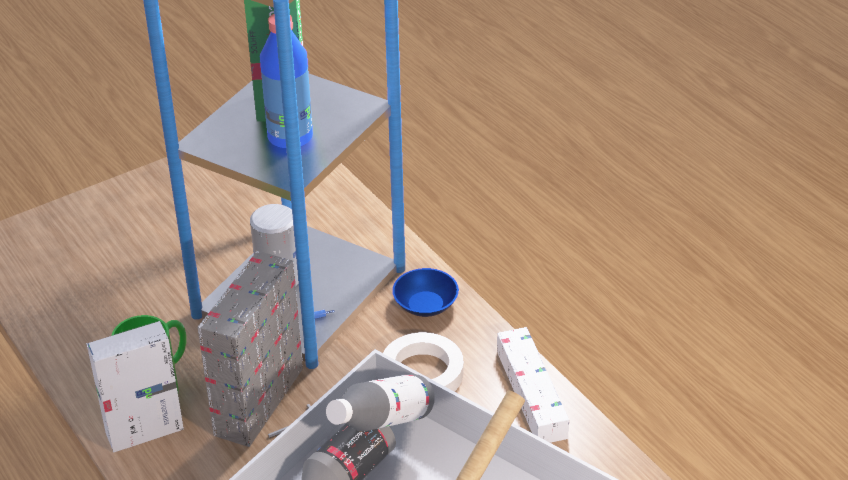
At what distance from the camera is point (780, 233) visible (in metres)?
3.515

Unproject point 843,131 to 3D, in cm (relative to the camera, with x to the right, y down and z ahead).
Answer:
(102.8, -26.6, 380.7)

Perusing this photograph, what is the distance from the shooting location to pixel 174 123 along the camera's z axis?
2049mm

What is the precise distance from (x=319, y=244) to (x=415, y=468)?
466 mm

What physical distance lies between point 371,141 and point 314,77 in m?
1.604

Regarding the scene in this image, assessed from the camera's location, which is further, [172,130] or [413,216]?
[413,216]

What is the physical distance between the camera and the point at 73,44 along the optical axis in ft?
13.635

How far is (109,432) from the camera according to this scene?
204.8 centimetres

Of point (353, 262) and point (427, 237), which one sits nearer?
point (353, 262)

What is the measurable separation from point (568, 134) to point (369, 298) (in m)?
1.623

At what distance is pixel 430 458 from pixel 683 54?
2.267 meters

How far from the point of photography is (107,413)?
2.026 m

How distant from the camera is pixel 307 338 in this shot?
2.151 m

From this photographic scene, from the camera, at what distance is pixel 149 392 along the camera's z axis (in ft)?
6.679

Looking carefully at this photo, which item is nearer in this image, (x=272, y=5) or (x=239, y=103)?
(x=272, y=5)

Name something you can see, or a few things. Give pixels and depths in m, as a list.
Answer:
- bowl [425, 291]: 2.304 m

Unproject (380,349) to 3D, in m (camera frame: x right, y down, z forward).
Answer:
(-0.062, 0.156, 2.217)

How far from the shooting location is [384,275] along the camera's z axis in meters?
2.315
